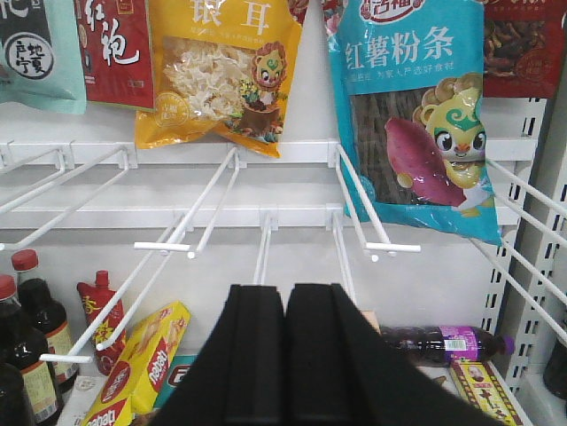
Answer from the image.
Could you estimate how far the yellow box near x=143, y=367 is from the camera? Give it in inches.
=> 22.7 inches
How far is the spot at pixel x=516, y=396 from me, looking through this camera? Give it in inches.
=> 31.4 inches
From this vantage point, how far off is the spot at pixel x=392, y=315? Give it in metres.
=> 0.725 metres
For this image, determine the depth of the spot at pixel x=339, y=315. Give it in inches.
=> 4.0 inches
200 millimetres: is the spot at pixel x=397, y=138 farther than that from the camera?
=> yes
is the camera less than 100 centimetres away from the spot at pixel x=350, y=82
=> yes
